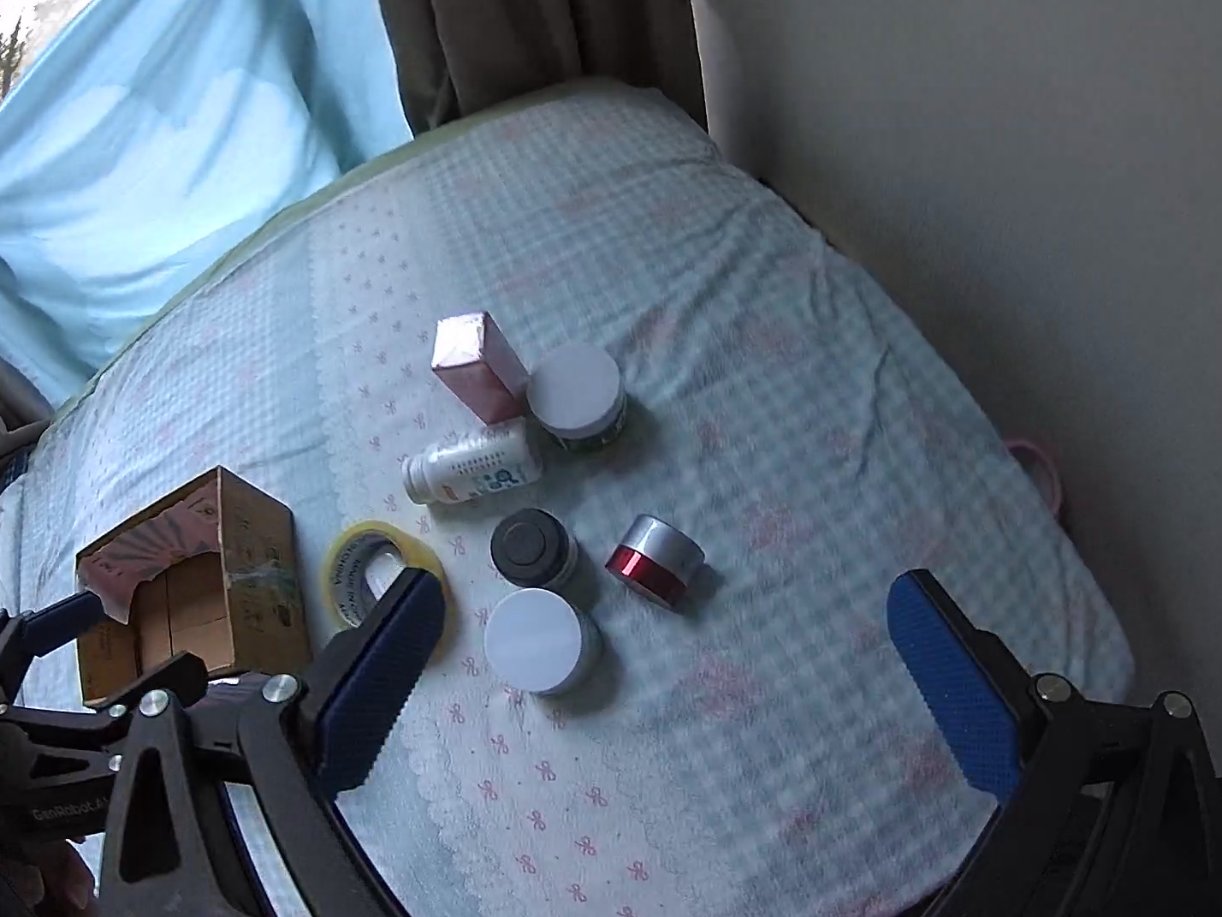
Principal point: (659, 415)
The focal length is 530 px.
What is the position of the white lid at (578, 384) in meters, measured from the camera along the axes x right, y up, z forward?
[-0.061, 0.029, 0.375]

